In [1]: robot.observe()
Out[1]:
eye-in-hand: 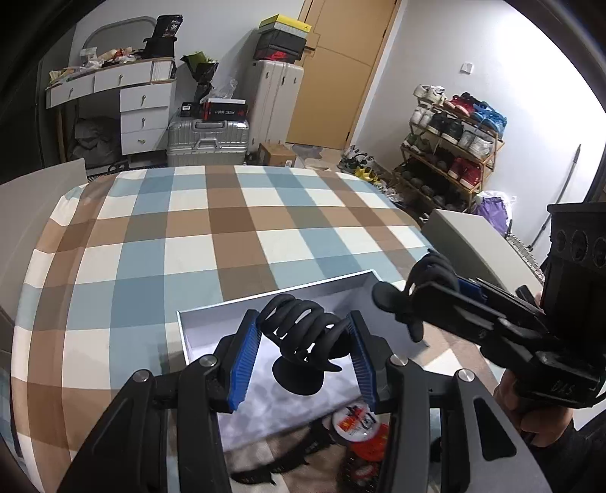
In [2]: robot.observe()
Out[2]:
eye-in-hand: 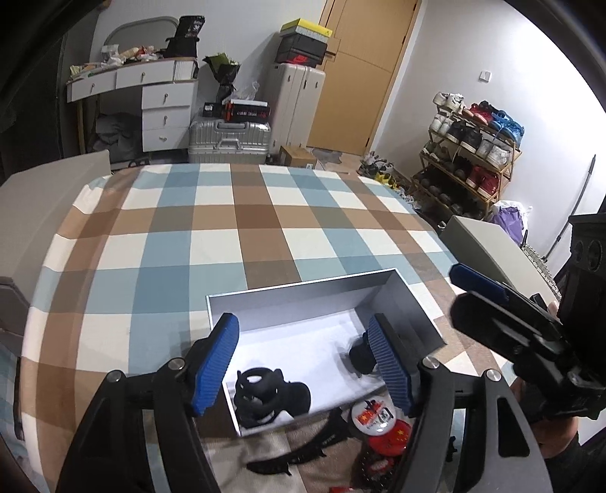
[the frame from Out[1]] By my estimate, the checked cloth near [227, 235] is 30cm from the camera.
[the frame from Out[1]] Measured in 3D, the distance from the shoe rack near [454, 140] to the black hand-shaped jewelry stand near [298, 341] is 153cm.
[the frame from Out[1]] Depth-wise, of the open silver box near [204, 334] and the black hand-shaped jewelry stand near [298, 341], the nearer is the black hand-shaped jewelry stand.
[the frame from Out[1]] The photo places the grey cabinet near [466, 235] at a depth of 42cm.
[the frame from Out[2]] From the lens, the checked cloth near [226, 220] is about 32cm away.
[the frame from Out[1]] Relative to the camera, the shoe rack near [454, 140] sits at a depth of 106cm.
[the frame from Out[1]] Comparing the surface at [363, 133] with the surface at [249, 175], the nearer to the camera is the surface at [249, 175].
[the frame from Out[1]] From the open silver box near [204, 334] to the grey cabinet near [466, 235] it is 51cm.
